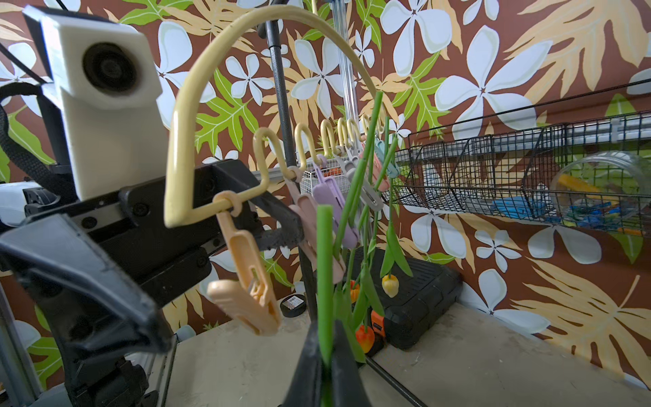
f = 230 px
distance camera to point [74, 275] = 8.2 cm
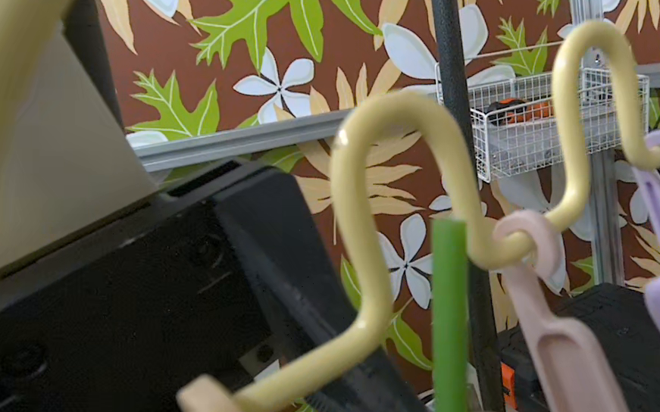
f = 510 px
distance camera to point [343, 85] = 72.6 cm
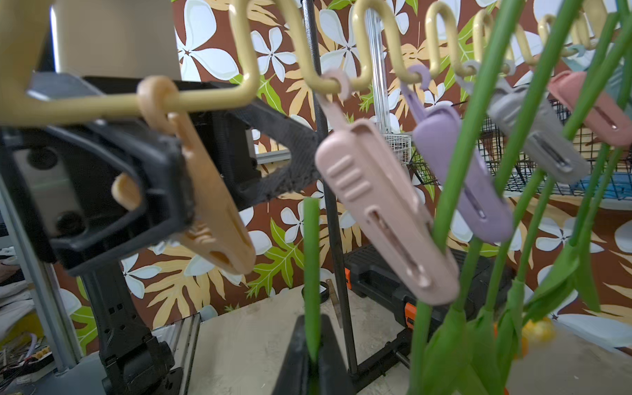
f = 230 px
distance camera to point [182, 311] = 68.7 cm
